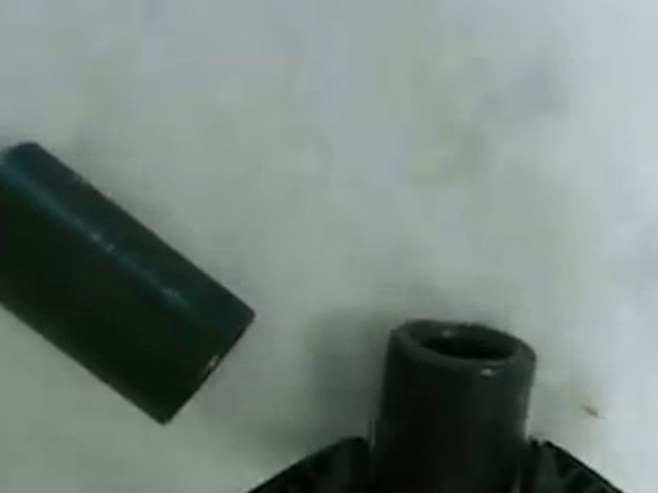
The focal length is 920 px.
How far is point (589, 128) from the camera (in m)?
0.114
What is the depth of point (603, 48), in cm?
11.1
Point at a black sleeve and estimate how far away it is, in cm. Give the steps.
Position in the image: (451, 393)
Edges: (370, 458), (512, 484)
Size in pixels = √((512 - 370)² + (484 - 458)²) = 144 px
Physical size ≈ 1.9 cm
Distance from the camera = focal length × physical size / size in pixels = 920 × 1.9 / 144 = 12.1 cm
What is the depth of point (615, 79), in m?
0.112
